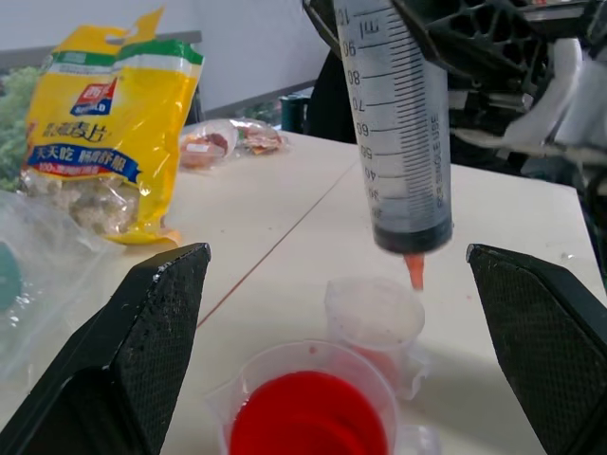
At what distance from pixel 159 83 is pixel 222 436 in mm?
416

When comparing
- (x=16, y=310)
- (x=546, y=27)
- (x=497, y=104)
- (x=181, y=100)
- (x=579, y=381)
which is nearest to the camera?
(x=579, y=381)

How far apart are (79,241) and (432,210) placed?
14.27 inches

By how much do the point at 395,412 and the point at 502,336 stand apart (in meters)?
0.127

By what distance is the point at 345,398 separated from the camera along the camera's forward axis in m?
0.225

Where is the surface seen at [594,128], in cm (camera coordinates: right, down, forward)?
(14.4, -4.8, 18.3)

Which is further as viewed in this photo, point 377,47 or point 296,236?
point 296,236

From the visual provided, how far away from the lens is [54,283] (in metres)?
0.362

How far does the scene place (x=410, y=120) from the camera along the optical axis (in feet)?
0.471

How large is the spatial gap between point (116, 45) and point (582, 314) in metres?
0.598

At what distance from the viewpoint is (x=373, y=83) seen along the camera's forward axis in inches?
5.52

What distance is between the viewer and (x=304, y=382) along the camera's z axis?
232mm

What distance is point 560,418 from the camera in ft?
0.218

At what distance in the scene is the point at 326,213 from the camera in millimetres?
553

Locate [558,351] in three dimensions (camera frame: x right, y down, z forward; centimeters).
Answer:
(4.6, 2.3, 6.6)

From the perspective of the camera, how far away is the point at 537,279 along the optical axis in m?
0.073

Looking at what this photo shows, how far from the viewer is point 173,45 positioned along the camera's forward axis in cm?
46.7

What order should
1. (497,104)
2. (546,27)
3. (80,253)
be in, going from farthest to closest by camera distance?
(80,253) → (497,104) → (546,27)

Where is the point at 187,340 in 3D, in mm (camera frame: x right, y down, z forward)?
(-25, 25, 83)

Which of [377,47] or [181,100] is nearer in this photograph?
[377,47]

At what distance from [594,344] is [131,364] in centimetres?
7.4

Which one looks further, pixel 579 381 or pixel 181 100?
pixel 181 100

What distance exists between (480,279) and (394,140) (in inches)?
2.89
